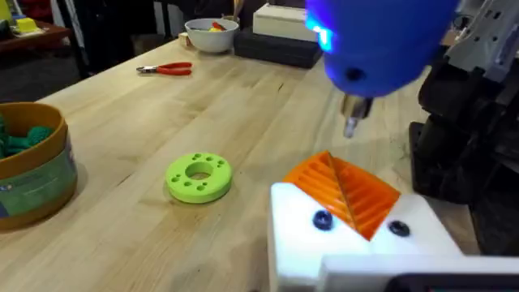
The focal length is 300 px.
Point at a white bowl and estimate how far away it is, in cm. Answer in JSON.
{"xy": [210, 34], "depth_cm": 79.3}
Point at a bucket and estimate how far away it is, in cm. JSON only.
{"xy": [33, 175], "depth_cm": 31.3}
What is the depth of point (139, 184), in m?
0.405
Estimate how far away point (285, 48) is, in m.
0.779
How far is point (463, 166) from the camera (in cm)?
40.6
